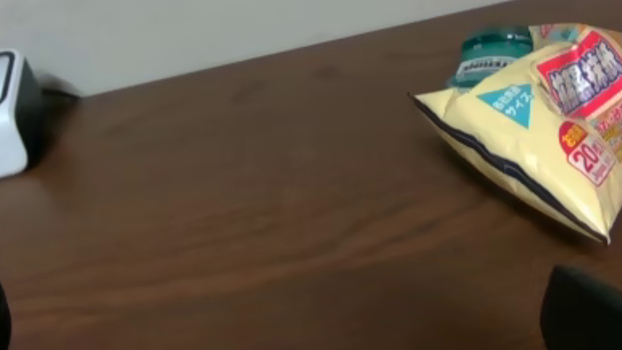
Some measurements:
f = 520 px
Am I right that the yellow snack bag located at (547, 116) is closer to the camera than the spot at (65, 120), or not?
yes

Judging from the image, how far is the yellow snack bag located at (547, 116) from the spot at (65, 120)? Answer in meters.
~0.484 m

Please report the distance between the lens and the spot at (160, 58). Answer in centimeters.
~57.7 cm

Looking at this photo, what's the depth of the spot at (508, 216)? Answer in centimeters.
~34.2 cm

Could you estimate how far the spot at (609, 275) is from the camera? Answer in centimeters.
~29.6 cm

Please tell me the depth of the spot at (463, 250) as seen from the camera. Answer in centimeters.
~32.6 cm

